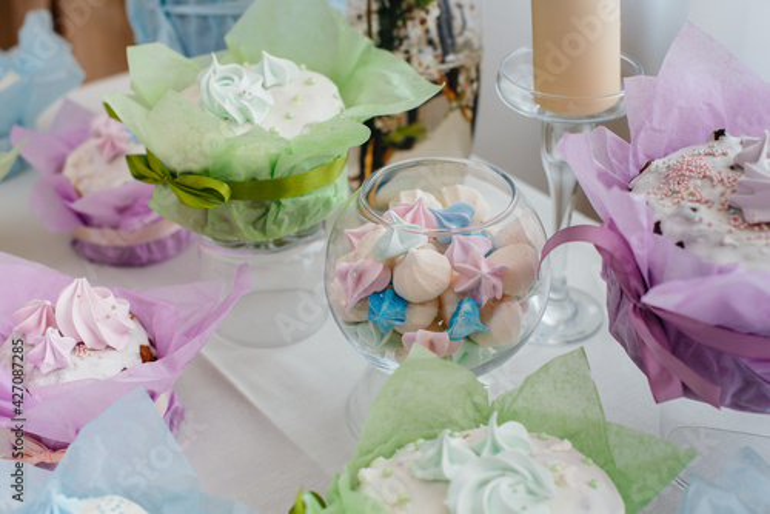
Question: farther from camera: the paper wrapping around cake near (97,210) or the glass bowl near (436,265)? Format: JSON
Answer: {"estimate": "paper wrapping around cake"}

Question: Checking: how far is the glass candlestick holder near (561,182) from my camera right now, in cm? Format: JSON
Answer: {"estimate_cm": 89.3}

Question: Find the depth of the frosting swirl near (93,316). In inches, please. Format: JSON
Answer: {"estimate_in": 31.1}

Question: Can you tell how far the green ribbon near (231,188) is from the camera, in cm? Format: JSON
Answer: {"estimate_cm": 84.1}

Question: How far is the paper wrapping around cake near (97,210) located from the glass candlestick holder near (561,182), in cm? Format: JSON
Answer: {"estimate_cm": 35.4}

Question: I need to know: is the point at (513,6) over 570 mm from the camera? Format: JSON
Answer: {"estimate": true}

